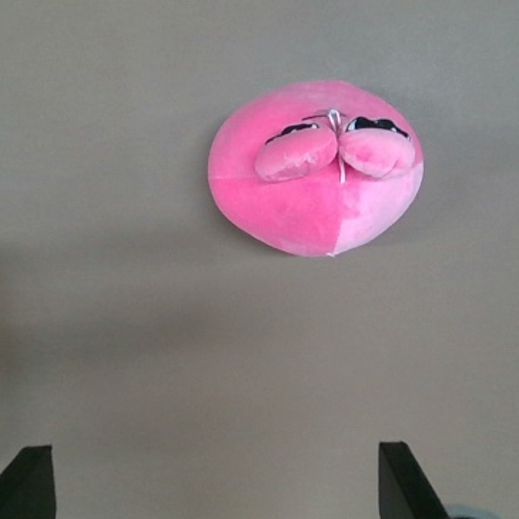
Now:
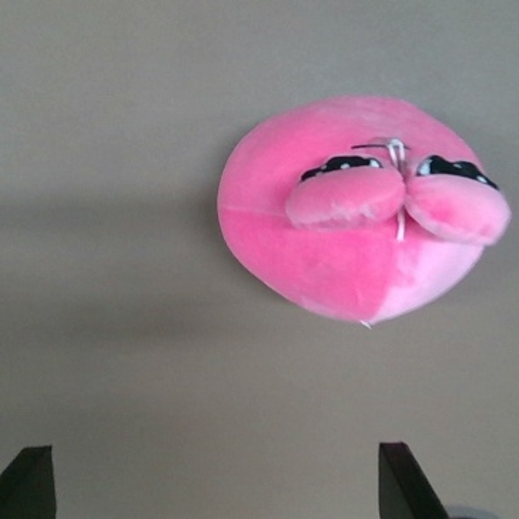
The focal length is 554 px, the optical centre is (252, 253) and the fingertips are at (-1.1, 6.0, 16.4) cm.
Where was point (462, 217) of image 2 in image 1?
[379, 156]
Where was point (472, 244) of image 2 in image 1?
[395, 178]
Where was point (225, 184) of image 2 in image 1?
[212, 160]
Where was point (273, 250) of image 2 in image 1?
[252, 203]
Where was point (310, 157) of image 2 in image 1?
[271, 130]
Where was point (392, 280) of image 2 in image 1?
[342, 214]
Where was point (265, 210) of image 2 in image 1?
[243, 174]
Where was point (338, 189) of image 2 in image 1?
[287, 145]
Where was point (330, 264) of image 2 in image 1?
[294, 207]
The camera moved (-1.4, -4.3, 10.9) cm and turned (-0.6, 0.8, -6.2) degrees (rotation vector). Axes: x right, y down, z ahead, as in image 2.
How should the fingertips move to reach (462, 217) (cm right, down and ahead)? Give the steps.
In image 1: (379, 156)
Lens distortion: small
Corrected for the turn = (379, 156) rotated by (0.6, -0.8, 6.2) degrees = (381, 164)
Shift in x = 381 − 462 = -81 px
Pixels from centre = 381 − 252 = 129 px
Depth = (focal length × move right − pixels from centre × move ahead) / shift = (554 × (-1.4) − 129 × 10.9) / (-81) = (-775.6 − 1406.1) / (-81) = -2181.7 / (-81) = 26.9 cm
Right of the camera = (x − centre x) × depth / focal length = (462 − 252) × 26.9 / 554 = 10.2 cm
Down from the camera = (y − centre y) × depth / focal length = (217 − 253) × 26.9 / 554 = -1.7 cm
From the fingertips = (right, down, depth) − fingertips = (10.2, -1.7, 26.9) − (-1.1, 6.0, 16.4) = (11.3, -7.7, 10.5) cm
Between the fingers? no
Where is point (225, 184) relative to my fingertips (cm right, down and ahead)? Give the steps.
In image 1: (212, 160)
Lens distortion: small
Corrected for the turn = (212, 160) rotated by (0.6, -0.8, 6.2) degrees = (215, 150)
Shift in y = 150 − 184 = -34 px
Pixels from centre = 150 − 253 = -103 px
Depth = (focal length × move down − pixels from centre × move ahead) / shift = (554 × (-4.3) − (-103) × 10.9) / (-34) = (-2382.2 − (-1122.7)) / (-34) = -1259.5 / (-34) = 37.0 cm
Right of the camera = (x − centre x) × depth / focal length = (225 − 252) × 37.0 / 554 = -1.8 cm
Down from the camera = (y − centre y) × depth / focal length = (184 − 253) × 37.0 / 554 = -4.6 cm
From the fingertips = (right, down, depth) − fingertips = (-1.8, -4.6, 37.0) − (-1.1, 6.0, 16.4) = (-0.7, -10.6, 20.6) cm
Between the fingers? no
